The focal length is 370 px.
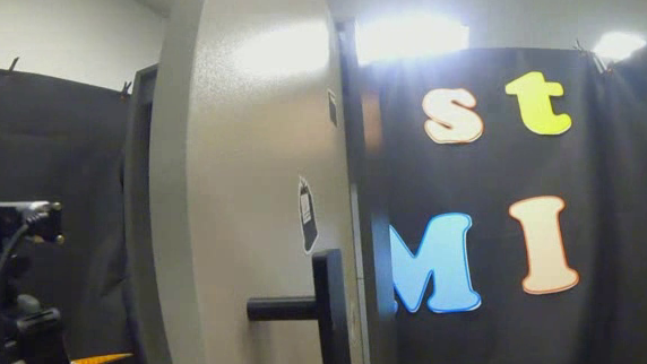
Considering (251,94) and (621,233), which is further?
(621,233)

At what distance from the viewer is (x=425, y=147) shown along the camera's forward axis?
92.7cm

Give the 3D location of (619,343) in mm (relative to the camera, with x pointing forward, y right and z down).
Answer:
(553, 703, 383)

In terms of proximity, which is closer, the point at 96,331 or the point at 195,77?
the point at 195,77

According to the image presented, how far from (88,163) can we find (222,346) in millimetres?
1233

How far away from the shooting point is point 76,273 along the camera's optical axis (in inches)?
34.33

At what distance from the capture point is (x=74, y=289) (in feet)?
2.76

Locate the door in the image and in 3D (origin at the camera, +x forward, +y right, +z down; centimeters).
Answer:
[236,248], at (12.5, -3.1, 2.6)

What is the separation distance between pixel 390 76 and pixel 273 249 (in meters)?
1.00

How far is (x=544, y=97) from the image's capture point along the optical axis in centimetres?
87.2

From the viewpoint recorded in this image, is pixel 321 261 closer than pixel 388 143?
Yes

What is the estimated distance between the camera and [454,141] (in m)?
0.91

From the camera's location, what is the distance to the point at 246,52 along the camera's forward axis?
15.4 cm

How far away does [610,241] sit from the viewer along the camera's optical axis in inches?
26.18

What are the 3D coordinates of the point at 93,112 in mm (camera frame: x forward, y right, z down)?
(1115, -841, -350)

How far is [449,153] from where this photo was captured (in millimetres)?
901

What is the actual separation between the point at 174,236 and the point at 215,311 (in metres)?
0.03

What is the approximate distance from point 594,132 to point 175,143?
1.03 m
